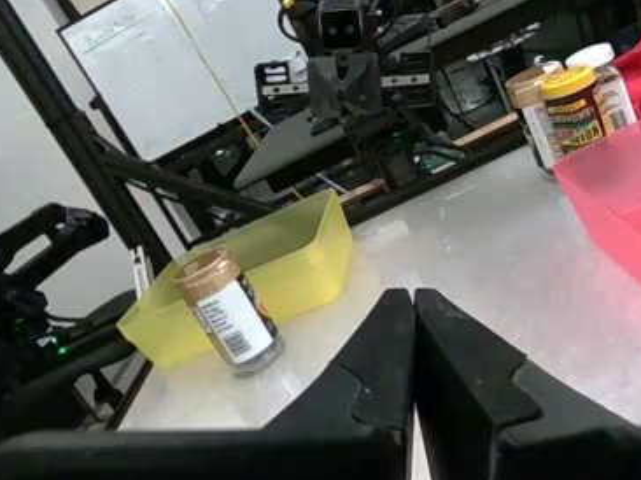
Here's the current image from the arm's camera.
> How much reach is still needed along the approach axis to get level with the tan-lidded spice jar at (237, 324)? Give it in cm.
35 cm.
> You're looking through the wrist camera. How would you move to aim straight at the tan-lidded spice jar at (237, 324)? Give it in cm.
Left: 12 cm, then down: 22 cm.
